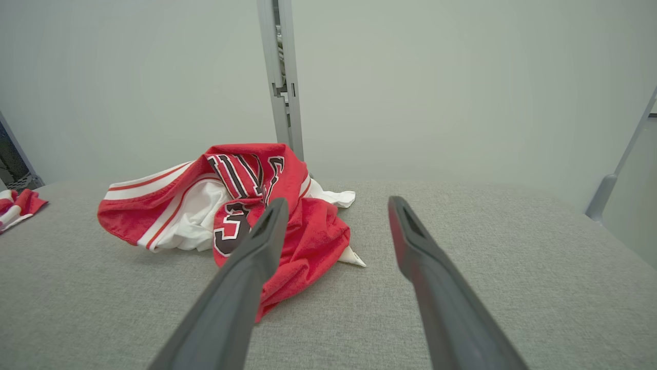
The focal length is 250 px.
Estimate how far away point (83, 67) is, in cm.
71.0
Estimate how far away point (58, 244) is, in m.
0.317
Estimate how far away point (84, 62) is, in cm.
70.5
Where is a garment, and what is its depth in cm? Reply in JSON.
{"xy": [190, 207], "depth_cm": 27.7}
